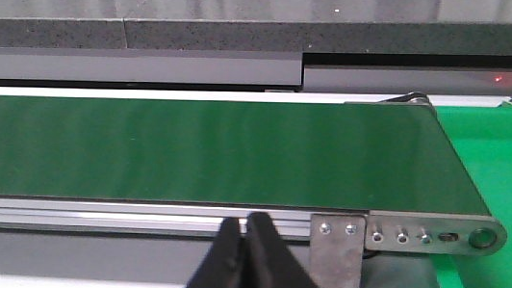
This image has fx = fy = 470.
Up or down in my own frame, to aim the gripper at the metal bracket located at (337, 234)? The gripper should go down.
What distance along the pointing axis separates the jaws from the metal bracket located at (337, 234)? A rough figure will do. 0.16 meters along the approach axis.
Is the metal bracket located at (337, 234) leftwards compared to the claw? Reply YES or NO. NO.
